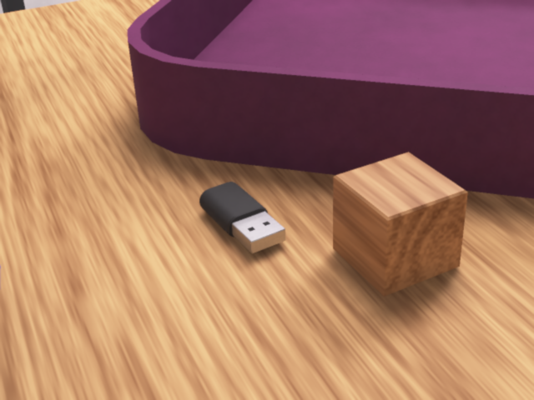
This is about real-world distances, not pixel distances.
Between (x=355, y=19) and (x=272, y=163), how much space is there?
148 millimetres

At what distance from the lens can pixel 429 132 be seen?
25.3 cm

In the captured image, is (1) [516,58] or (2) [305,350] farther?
(1) [516,58]

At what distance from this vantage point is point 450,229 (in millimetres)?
215

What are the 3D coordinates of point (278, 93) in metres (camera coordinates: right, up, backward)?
(0.004, 0.036, -0.262)

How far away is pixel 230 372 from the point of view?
0.194 metres

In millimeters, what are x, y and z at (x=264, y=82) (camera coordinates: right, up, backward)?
(-1, 39, -261)

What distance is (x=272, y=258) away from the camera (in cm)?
23.3

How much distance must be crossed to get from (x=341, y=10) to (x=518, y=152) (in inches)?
7.31

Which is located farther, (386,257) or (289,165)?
(289,165)

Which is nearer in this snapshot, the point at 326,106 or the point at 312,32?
the point at 326,106

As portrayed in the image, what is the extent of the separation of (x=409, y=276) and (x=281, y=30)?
0.666 ft

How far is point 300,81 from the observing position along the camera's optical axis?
25.7cm

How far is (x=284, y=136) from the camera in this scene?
0.270 m

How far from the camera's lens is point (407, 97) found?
9.79 inches

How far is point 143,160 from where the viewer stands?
0.942 ft

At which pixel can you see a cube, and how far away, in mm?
(398, 222), 204 mm

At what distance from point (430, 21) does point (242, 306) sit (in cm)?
22.8
